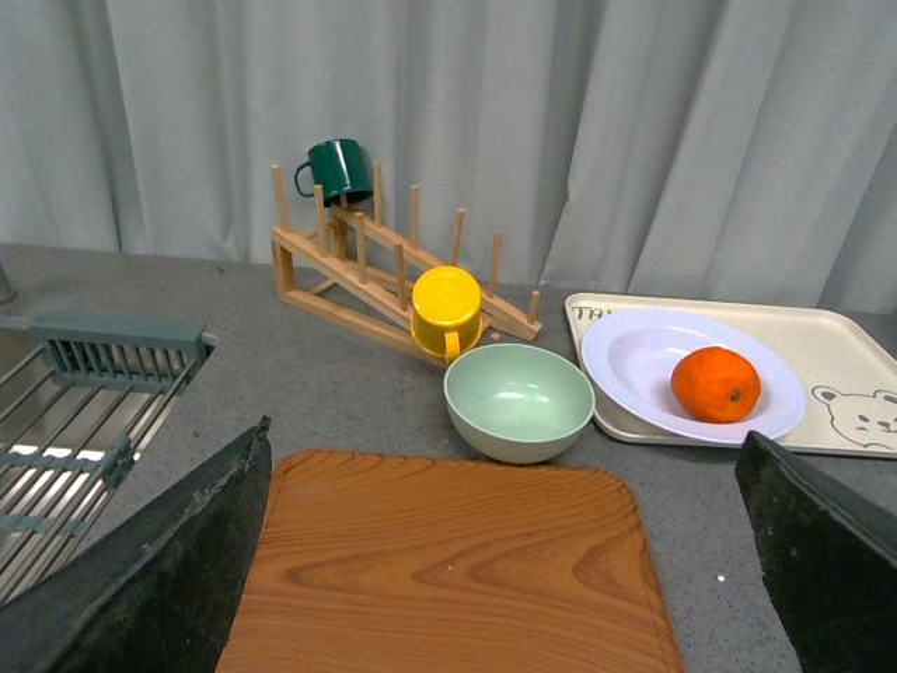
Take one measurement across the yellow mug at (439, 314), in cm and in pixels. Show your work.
True size ~ 6.3 cm
Edge pixels: (414, 314), (480, 314)
Size in the image = 480 - 414 = 66 px
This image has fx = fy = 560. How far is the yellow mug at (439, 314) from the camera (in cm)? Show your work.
Depth = focal length * true size / size in the image = 560 * 6.3 / 66 = 53.5 cm
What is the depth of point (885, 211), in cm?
72.5
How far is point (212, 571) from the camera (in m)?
0.078
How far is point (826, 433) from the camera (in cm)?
56.6
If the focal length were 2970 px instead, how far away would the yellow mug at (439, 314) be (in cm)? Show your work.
Depth = focal length * true size / size in the image = 2970 * 6.3 / 66 = 283.5 cm
